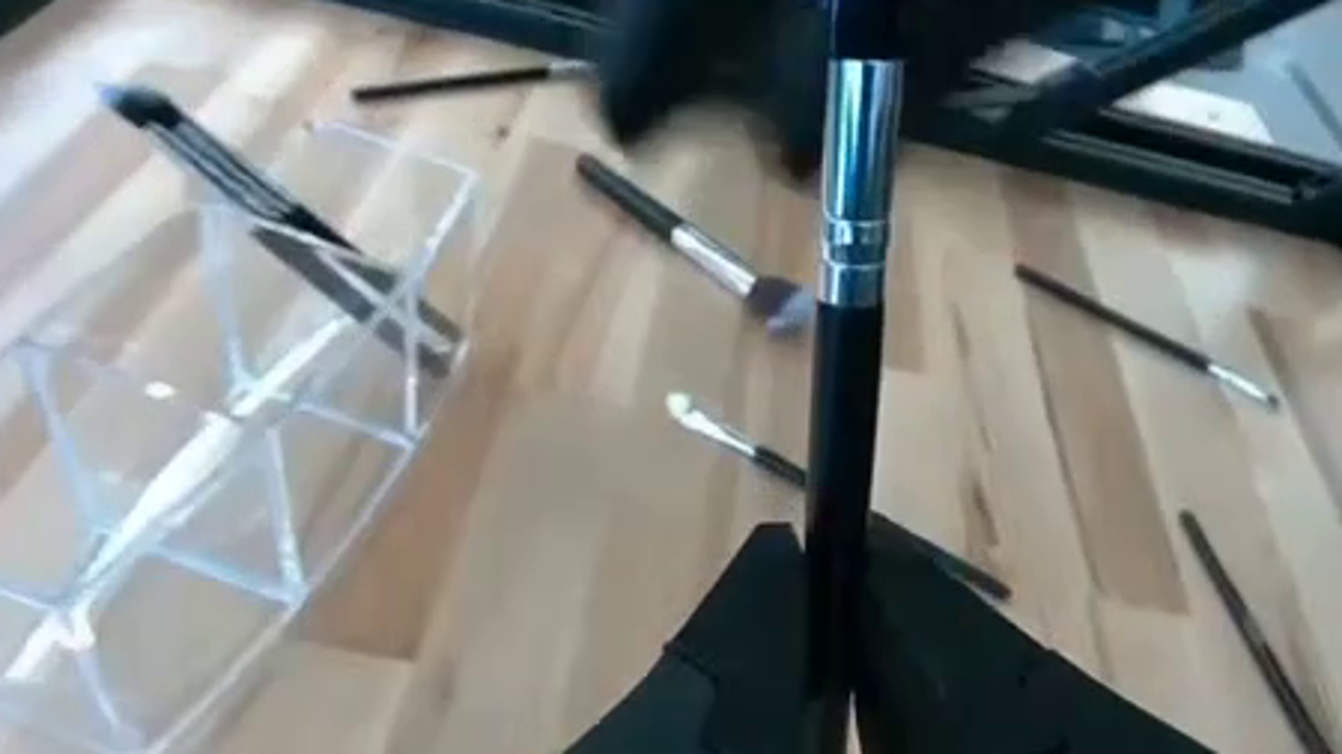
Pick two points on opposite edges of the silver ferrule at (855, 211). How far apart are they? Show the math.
Physical size ≈ 2.2 cm
Edges: (847, 306), (869, 60)
Apparent size = √((869 - 847)² + (306 - 60)²) = 247 px
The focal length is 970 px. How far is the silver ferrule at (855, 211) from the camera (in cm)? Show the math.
Depth = focal length × physical size / apparent size = 970 × 2.2 / 247 = 8.6 cm
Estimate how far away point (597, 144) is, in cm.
49.2
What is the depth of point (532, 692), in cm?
28.2
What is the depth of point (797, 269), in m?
0.45
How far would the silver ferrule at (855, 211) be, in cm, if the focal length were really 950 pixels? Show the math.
Depth = focal length × physical size / apparent size = 950 × 2.2 / 247 = 8.5 cm
